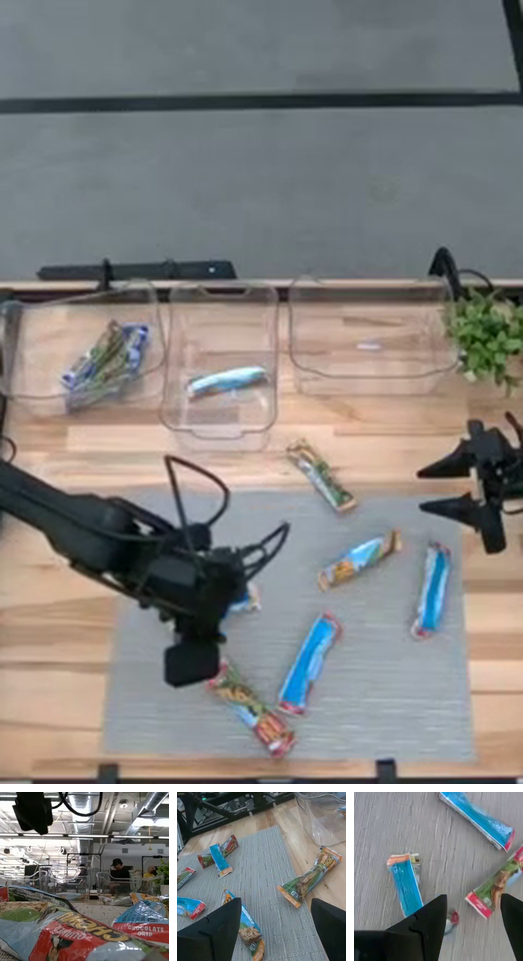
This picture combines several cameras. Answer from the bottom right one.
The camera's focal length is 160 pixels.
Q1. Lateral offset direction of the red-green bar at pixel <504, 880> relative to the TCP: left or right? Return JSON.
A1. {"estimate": "right"}

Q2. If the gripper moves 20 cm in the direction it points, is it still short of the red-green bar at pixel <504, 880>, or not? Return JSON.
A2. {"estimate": false}

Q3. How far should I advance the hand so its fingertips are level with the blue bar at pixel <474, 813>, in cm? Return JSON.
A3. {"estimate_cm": 15.2}

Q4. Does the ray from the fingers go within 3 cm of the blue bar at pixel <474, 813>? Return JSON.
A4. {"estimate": false}

